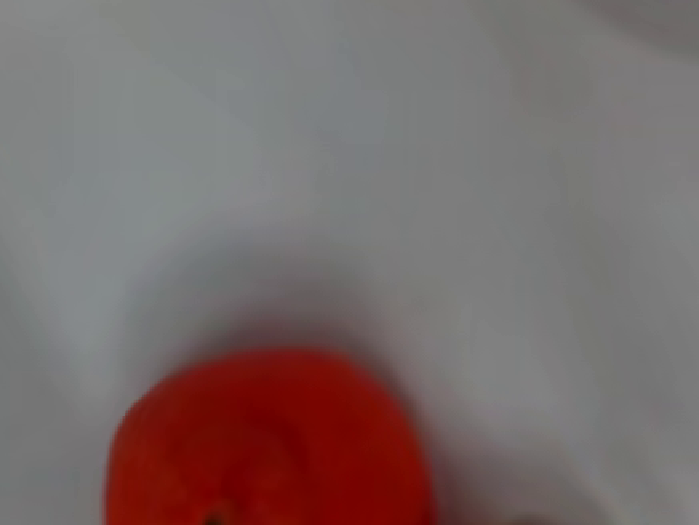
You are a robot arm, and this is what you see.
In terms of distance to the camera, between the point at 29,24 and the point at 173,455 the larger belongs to the point at 29,24.
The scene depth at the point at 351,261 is 26.2 centimeters.
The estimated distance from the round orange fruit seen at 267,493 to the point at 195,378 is 4.0 centimeters.
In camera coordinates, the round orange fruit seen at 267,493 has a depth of 20.4 centimeters.
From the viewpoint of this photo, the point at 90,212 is 27.5 centimeters away.
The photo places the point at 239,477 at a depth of 20.5 centimeters.
